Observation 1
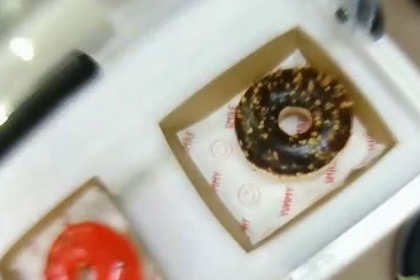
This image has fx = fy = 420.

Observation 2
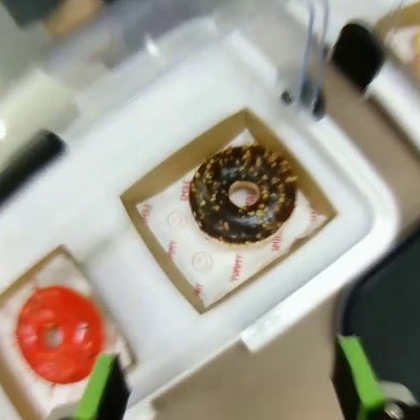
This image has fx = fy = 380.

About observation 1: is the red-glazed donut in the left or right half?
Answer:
Left.
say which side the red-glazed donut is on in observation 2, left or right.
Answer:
Left.
